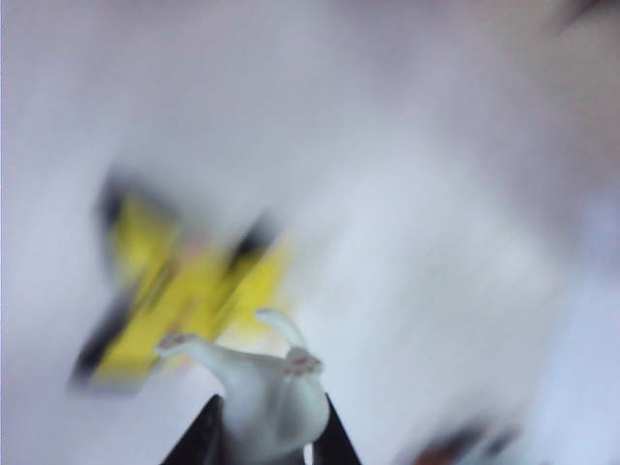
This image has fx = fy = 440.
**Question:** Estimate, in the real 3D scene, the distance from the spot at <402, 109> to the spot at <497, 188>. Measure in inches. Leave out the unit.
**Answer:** 1.9

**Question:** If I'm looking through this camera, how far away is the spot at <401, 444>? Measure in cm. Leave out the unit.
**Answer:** 17.1

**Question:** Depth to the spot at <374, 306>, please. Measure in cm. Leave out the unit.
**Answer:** 16.8

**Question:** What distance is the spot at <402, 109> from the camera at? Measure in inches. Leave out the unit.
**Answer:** 6.4

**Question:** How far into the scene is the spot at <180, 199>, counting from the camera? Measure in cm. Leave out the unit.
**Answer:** 15.8

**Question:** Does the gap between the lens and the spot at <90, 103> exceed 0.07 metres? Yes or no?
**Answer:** yes

